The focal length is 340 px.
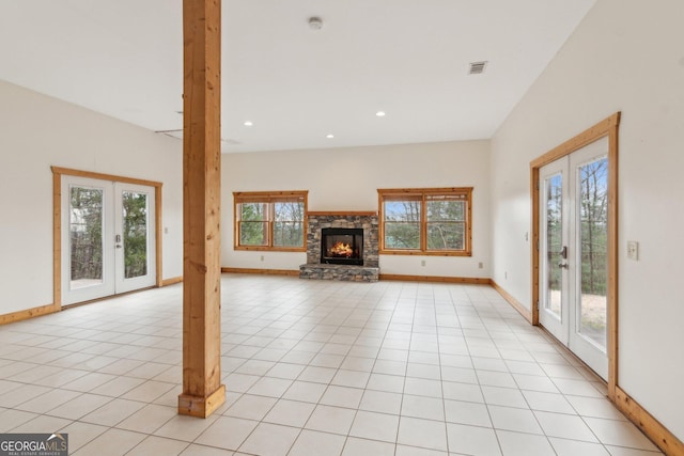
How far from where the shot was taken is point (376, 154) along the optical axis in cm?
759

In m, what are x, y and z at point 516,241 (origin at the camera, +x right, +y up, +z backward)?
(2.60, -0.21, -5.04)

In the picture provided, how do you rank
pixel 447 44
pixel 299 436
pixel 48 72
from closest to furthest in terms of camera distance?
pixel 299 436 → pixel 447 44 → pixel 48 72

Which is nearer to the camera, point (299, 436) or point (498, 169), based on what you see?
point (299, 436)

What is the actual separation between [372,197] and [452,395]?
18.0ft

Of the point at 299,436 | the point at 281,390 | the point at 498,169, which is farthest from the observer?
the point at 498,169

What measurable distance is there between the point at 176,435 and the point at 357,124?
517cm

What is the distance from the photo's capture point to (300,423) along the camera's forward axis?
219 cm

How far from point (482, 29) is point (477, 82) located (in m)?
1.19

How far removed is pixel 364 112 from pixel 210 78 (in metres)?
3.46

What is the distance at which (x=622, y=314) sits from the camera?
2375 mm

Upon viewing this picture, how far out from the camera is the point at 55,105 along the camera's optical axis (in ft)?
15.6

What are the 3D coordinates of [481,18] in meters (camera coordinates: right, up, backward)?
(1.21, 1.82, -2.94)

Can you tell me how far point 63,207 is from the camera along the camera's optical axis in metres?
4.96

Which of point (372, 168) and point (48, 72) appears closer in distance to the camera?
point (48, 72)

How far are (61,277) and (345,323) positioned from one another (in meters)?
4.20

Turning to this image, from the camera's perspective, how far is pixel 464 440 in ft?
6.62

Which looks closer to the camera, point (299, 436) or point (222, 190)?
point (299, 436)

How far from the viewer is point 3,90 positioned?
4184 mm

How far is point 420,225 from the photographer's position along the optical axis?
7453 millimetres

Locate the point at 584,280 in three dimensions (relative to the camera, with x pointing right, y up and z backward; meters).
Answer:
(2.20, -0.48, -3.08)

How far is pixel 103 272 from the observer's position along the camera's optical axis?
223 inches

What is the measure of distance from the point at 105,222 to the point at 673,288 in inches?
272
